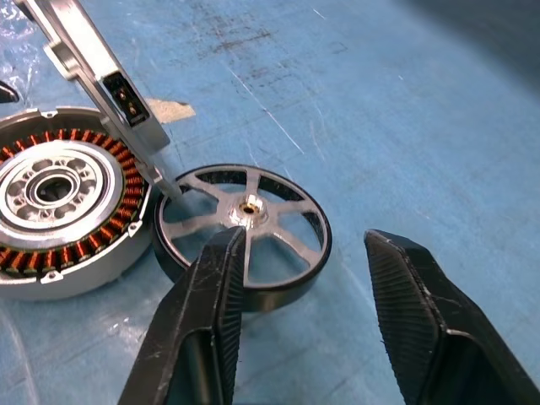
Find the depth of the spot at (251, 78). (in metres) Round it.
Around 0.26 metres
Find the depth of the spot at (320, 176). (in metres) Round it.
Around 0.21 metres
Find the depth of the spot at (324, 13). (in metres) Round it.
Around 0.33 metres
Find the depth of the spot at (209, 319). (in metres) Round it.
Around 0.06 metres
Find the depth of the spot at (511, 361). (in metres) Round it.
Around 0.06 metres
